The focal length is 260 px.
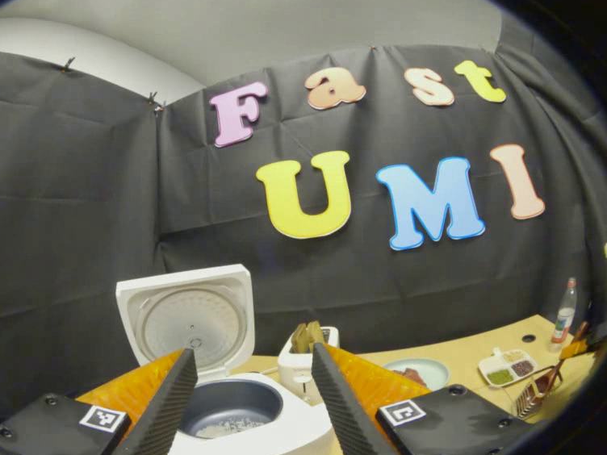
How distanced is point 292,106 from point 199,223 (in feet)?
2.229

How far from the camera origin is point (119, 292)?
32.4 centimetres

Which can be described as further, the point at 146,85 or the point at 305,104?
the point at 146,85

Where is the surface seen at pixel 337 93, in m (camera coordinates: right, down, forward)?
(0.168, -0.607, 0.903)

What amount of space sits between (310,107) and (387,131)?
0.323 metres

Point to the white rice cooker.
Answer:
[253,448]

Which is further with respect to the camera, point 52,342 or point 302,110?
point 302,110

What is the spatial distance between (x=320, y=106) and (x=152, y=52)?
2.555 metres

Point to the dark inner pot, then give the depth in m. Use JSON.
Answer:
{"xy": [230, 415], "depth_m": 0.395}

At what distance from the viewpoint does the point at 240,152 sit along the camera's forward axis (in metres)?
0.989

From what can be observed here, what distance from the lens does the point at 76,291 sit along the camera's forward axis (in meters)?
0.590

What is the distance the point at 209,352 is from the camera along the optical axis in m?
0.440

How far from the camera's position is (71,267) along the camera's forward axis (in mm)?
595

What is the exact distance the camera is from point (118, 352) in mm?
662

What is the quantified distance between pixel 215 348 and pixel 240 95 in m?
1.133

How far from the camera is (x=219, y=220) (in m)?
0.969

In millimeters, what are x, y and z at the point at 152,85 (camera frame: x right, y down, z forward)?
(-1390, -1675, 1869)

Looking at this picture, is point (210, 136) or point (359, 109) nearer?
point (359, 109)

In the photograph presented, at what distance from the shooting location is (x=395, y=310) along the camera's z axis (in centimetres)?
79.3
